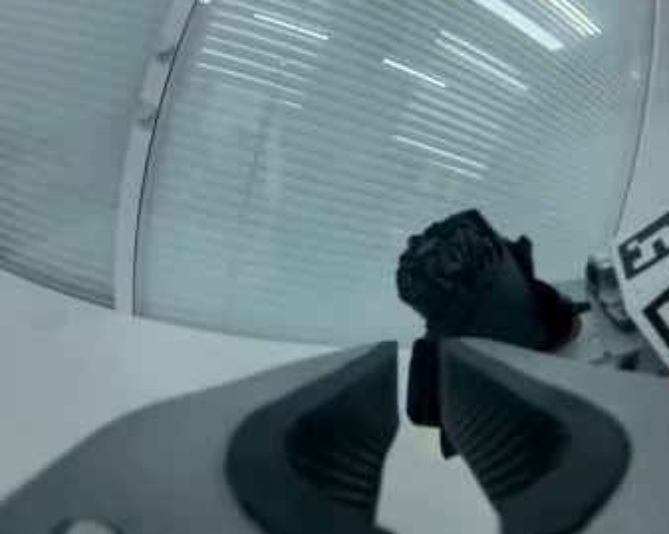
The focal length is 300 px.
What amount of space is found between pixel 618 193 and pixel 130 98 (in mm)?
1208

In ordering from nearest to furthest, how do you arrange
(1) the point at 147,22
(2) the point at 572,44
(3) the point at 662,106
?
1. (1) the point at 147,22
2. (2) the point at 572,44
3. (3) the point at 662,106

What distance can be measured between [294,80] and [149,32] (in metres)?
0.247

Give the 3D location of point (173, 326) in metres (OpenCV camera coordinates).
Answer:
(-0.276, 0.108, 0.516)

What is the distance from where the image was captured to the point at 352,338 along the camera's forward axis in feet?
2.075

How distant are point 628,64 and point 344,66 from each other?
0.872 metres

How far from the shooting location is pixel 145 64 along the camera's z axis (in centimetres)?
37.3

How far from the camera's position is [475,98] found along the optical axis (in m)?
0.477

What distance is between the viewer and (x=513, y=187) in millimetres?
566

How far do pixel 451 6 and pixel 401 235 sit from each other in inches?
18.30

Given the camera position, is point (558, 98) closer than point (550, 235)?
Yes

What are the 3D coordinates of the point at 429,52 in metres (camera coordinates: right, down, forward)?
(0.161, -0.387, 0.432)

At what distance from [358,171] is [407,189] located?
102mm

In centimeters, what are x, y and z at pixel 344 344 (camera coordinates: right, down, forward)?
(1.8, 16.0, 63.4)

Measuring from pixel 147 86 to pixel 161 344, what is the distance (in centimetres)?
39.2

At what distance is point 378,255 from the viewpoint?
1.877 feet

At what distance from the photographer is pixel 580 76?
478 mm

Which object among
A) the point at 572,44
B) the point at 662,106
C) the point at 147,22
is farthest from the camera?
the point at 662,106

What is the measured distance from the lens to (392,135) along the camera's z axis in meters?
0.487

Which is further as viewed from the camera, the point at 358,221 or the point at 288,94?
the point at 358,221

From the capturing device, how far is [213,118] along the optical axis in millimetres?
433

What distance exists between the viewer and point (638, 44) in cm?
44.6

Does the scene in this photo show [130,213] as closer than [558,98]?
Yes
